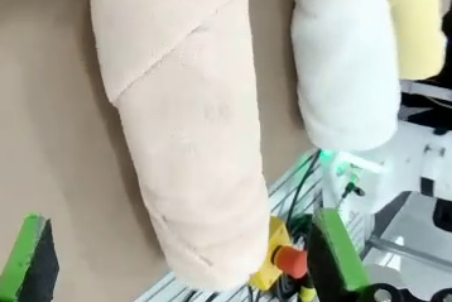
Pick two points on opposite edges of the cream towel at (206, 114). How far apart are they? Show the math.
Actual size ≈ 7.2 cm
Edges: (123, 123), (256, 109)
Size in pixels = √((256 − 123)² + (123 − 109)²) = 134 px
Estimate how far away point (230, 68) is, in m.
0.224
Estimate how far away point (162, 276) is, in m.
0.318
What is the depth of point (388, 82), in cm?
34.6
